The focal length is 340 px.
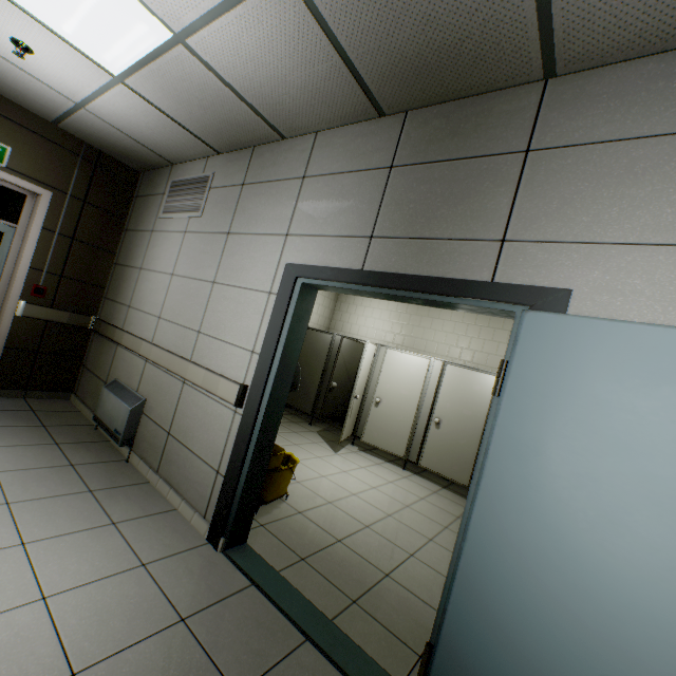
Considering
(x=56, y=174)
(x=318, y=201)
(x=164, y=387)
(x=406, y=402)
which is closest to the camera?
(x=318, y=201)

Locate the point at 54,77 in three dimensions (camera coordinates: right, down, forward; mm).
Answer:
(-2514, -2308, 2996)

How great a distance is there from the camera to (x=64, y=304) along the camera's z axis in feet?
14.4

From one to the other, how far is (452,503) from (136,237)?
563cm

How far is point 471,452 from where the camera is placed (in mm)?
5141

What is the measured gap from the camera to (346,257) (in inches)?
91.2

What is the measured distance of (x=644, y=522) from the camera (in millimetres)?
1152

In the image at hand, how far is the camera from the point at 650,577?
1118mm

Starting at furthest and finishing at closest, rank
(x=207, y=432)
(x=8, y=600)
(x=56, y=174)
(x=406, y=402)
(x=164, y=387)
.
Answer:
1. (x=406, y=402)
2. (x=56, y=174)
3. (x=164, y=387)
4. (x=207, y=432)
5. (x=8, y=600)

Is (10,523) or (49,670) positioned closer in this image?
(49,670)

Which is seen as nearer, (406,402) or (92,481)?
(92,481)

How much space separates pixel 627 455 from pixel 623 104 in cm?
155

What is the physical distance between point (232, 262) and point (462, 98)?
2.14 m

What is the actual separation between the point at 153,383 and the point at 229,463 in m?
1.48

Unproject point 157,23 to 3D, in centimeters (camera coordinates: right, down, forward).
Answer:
(-111, -194, 209)

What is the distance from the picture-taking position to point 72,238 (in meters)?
4.31

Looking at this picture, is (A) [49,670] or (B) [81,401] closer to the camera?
(A) [49,670]

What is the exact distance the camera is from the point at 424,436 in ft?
18.3

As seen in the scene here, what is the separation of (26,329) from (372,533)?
185 inches

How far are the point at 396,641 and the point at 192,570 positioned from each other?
1.37 meters

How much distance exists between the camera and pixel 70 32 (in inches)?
93.7

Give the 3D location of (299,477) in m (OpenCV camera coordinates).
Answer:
(-0.48, 1.73, 4.17)

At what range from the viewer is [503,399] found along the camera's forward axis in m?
1.51
